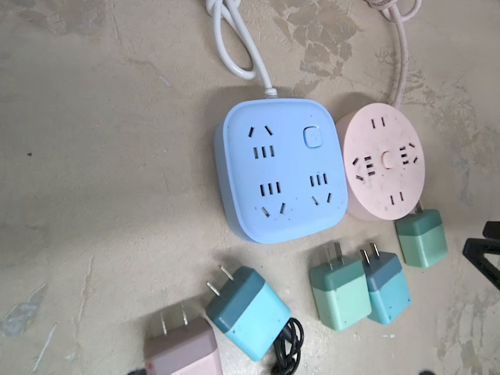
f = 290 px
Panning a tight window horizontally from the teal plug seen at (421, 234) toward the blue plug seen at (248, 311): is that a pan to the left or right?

left

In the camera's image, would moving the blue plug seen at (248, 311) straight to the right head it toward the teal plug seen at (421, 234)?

yes

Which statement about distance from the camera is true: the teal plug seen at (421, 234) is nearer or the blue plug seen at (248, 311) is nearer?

the blue plug is nearer

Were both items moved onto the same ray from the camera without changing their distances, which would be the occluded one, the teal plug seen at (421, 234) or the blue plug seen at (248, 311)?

the teal plug

